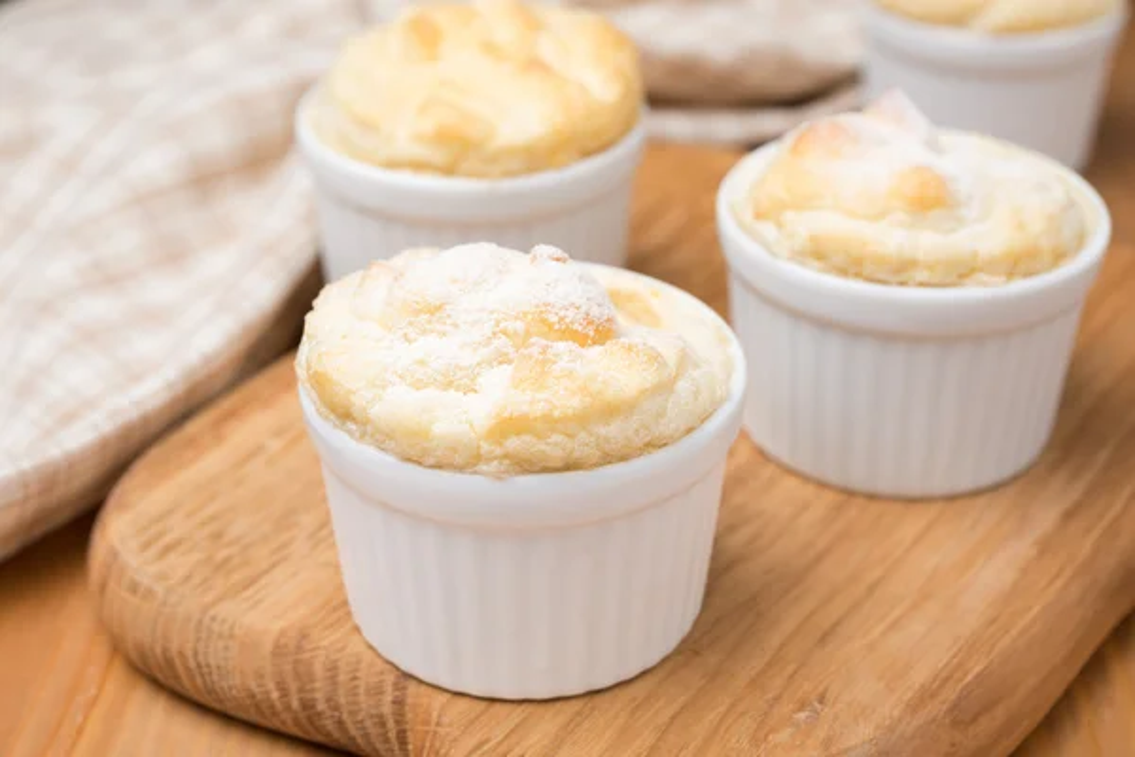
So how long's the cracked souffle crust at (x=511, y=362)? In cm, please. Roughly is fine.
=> It comes to about 9 centimeters.
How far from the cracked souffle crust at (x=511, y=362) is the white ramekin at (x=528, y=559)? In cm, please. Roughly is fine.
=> ~4 centimeters
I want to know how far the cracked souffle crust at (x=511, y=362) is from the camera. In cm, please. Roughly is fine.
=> It's about 47 centimeters away.
